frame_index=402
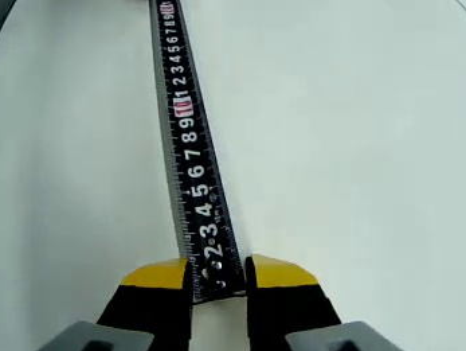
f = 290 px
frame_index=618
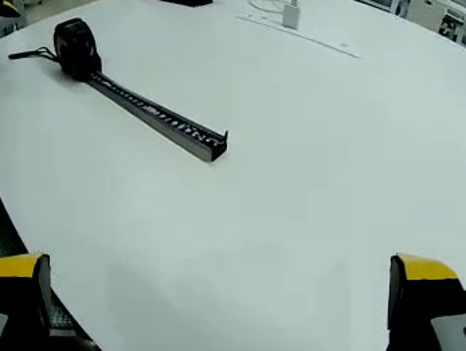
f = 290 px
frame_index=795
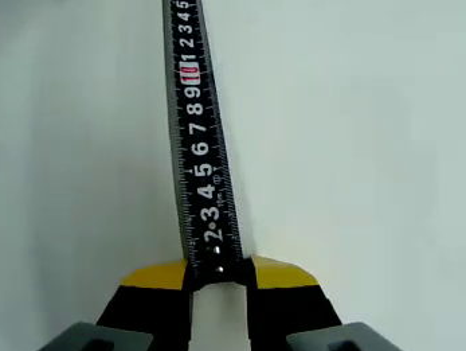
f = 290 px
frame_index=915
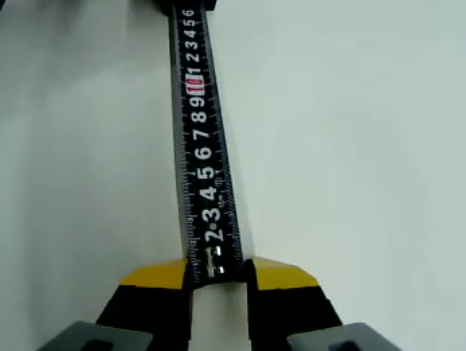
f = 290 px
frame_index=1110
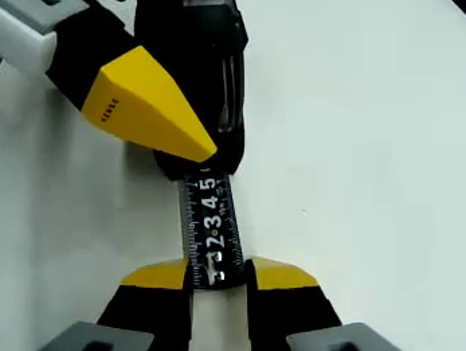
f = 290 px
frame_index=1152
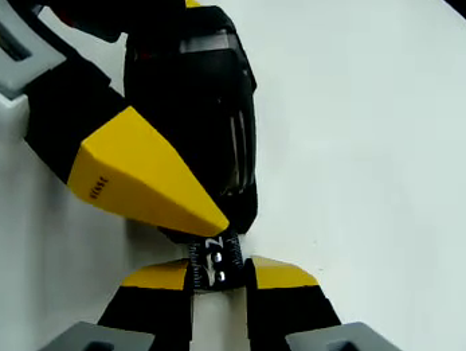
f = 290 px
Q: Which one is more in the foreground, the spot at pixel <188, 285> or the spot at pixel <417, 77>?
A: spot at pixel <188, 285>
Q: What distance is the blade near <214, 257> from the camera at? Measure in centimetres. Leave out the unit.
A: 11.7
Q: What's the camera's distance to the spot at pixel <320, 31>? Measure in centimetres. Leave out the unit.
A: 21.4
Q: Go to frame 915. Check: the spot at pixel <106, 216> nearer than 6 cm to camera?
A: no
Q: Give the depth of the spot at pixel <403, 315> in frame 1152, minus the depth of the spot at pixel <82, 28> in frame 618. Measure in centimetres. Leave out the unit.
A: -21.2
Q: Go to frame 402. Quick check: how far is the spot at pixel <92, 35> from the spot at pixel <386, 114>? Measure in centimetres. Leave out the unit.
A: 23.7
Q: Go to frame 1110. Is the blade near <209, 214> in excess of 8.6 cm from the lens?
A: yes
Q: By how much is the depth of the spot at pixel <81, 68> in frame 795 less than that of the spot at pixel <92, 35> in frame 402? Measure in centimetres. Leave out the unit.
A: 4.8
